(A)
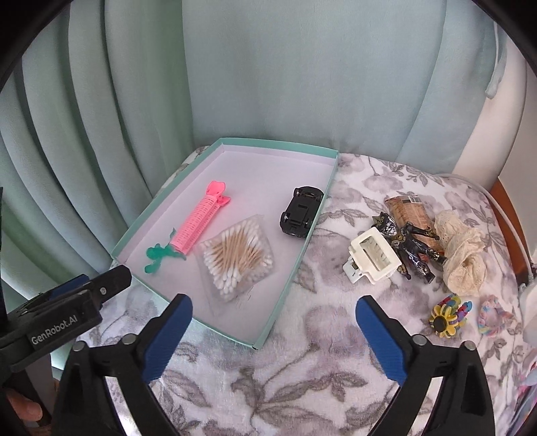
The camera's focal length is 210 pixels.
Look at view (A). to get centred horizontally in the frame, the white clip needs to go left.
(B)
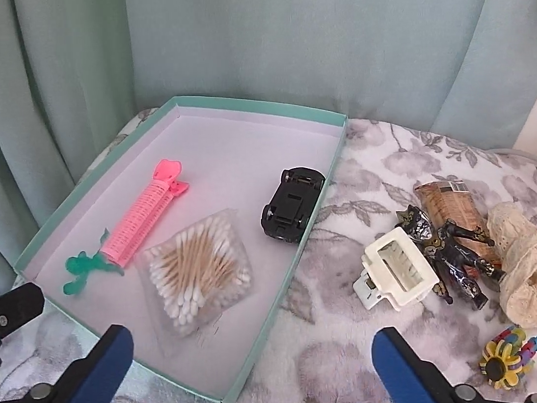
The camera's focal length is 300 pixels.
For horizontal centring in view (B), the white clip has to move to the left.
